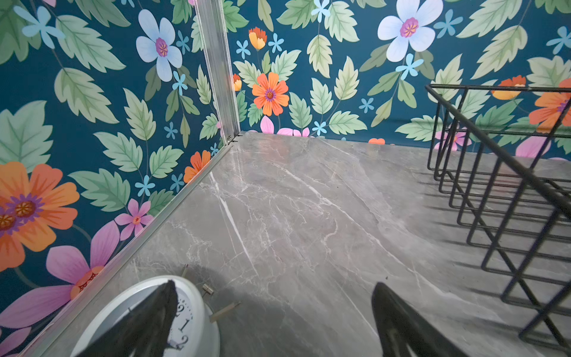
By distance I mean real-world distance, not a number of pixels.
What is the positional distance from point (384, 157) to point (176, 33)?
0.419m

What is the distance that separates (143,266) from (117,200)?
0.121m

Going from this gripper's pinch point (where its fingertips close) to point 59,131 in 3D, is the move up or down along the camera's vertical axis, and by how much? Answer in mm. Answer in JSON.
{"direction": "up", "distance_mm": 102}

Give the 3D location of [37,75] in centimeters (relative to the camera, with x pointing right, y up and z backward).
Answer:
(-23.6, 9.9, -19.9)

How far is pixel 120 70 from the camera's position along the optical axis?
0.887ft

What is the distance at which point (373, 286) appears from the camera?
0.191 meters

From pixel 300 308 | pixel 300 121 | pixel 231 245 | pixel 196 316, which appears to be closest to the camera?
pixel 196 316

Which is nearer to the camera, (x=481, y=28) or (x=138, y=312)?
(x=138, y=312)

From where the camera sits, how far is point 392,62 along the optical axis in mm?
355

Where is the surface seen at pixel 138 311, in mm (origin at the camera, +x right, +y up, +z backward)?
(-49, -45, -73)

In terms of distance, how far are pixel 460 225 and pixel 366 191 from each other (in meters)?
0.109

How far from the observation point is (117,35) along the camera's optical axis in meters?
0.261

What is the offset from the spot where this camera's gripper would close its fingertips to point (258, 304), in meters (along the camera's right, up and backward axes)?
(-0.014, -0.056, -0.090)

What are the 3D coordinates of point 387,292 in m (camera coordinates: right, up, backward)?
(0.052, -0.048, -0.091)

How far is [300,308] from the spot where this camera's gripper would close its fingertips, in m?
0.106

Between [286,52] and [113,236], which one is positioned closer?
[113,236]

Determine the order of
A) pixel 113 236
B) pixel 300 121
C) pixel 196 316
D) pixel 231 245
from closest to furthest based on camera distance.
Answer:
pixel 196 316 < pixel 231 245 < pixel 113 236 < pixel 300 121

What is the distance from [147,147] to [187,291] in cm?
25.6

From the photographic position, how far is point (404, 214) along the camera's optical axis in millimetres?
256

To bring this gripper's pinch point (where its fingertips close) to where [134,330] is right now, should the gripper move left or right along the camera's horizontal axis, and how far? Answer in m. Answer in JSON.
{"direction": "left", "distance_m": 0.045}

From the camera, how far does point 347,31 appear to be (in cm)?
35.1

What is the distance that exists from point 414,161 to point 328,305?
0.289 metres

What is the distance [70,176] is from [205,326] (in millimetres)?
234

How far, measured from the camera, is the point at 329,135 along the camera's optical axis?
0.459 metres

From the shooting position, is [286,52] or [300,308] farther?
[286,52]

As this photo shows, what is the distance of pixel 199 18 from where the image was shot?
383 millimetres

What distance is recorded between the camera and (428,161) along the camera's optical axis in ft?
1.108
